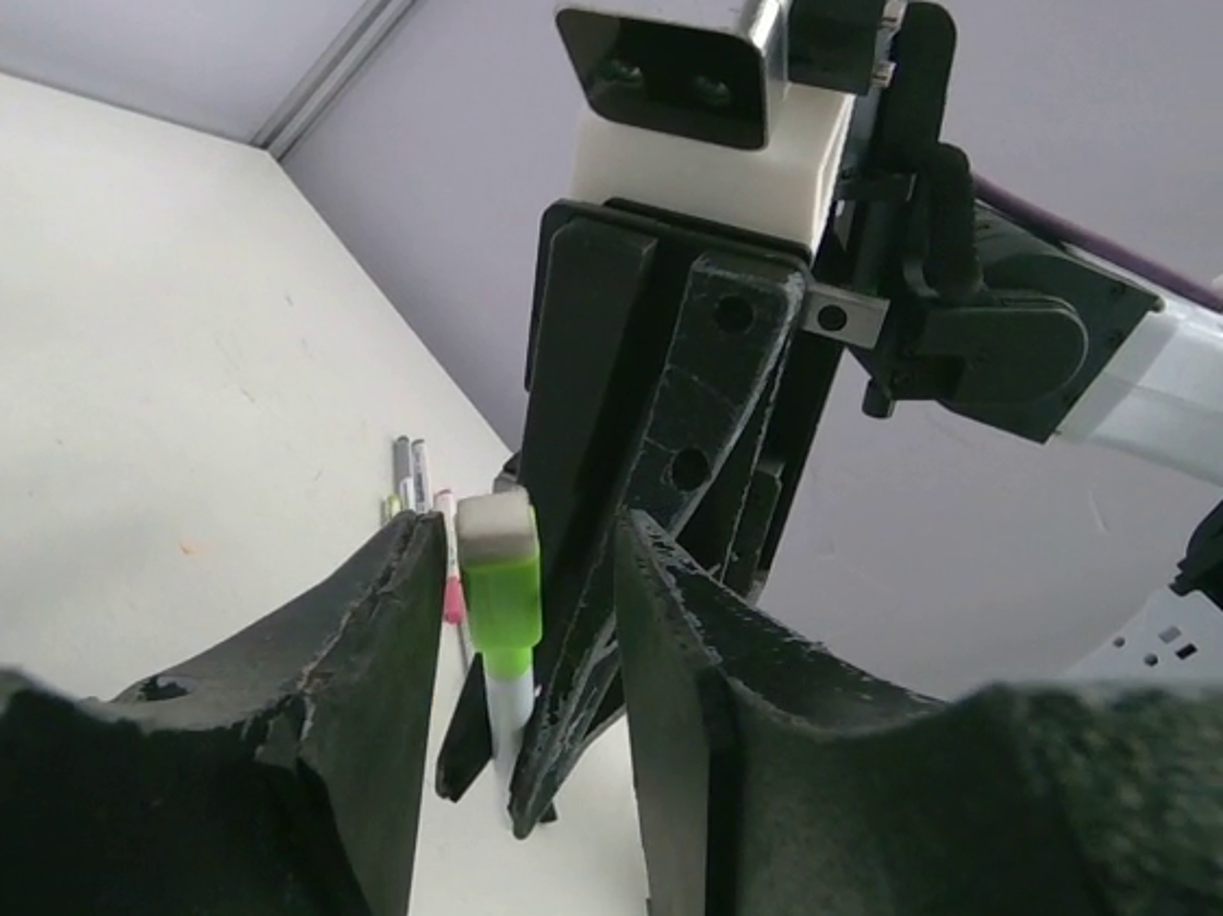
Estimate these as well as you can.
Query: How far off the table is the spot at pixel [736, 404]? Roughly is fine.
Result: 26 centimetres
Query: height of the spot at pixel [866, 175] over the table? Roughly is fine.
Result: 32 centimetres
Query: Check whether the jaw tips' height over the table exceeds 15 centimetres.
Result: Yes
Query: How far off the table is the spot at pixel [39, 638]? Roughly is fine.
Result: 0 centimetres
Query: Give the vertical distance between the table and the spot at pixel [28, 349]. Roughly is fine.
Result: 0 centimetres
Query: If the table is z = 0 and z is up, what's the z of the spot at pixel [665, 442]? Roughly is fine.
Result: 25 centimetres
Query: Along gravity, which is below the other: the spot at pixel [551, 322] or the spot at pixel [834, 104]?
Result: The spot at pixel [551, 322]
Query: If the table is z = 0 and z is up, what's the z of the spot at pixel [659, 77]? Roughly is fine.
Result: 30 centimetres
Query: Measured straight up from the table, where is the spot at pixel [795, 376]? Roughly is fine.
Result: 27 centimetres
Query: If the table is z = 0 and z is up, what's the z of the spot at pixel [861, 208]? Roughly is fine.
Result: 31 centimetres
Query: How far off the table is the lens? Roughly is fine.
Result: 29 centimetres
